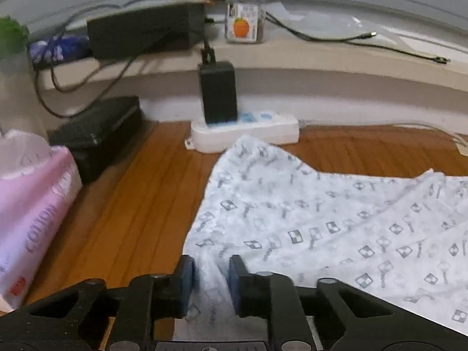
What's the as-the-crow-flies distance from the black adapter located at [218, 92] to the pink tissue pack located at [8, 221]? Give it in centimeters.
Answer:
24.2 cm
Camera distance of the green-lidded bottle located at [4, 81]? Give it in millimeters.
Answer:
294 mm
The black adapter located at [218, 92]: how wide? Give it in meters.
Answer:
0.038 m
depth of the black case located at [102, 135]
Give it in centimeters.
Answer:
28.6 cm
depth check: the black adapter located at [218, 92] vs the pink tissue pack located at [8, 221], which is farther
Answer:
the black adapter
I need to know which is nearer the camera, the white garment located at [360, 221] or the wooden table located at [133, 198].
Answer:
the white garment
